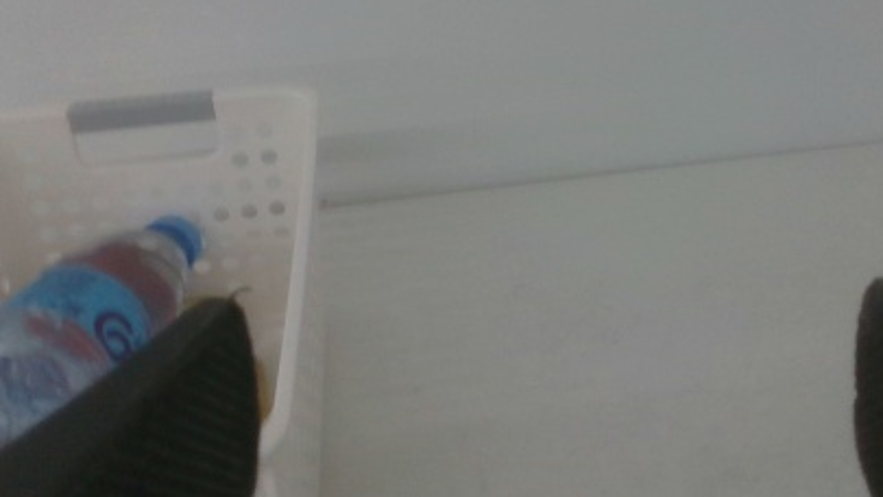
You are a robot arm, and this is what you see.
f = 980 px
The left/right gap between the gripper fingers and the bottle at column 101, row 301 measures 0.185 m left.
Moving straight along its axis, the tool tip reaches the level of the bottle at column 101, row 301 after 0.265 m.
